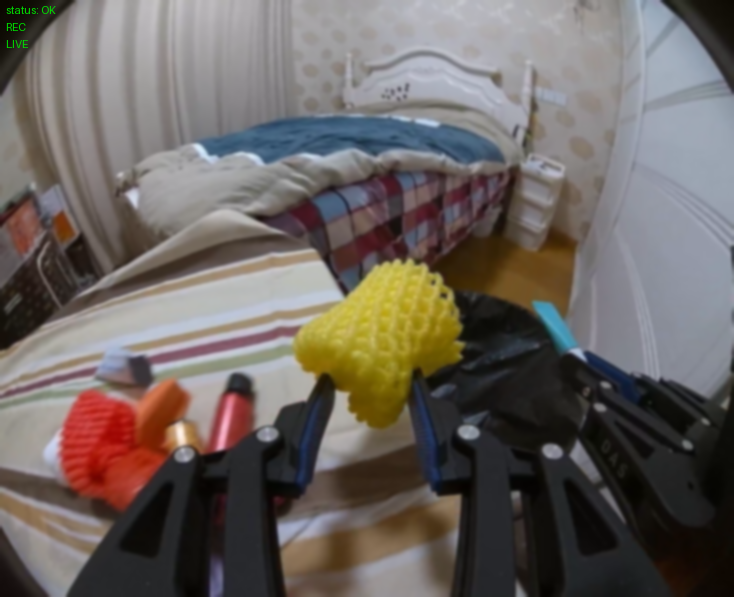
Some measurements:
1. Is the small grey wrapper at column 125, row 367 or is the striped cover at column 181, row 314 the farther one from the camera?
The striped cover
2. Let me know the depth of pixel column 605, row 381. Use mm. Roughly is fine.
About 108 mm
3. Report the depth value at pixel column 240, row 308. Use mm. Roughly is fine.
About 246 mm
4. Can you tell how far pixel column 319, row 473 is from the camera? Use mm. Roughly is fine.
About 140 mm
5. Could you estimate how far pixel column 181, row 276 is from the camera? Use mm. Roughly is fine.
About 286 mm
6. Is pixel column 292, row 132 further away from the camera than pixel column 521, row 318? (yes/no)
Yes
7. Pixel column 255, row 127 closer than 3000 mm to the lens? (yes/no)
Yes
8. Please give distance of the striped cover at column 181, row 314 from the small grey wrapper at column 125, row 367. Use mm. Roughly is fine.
About 92 mm
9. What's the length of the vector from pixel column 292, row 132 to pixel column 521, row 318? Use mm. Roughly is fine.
About 1197 mm
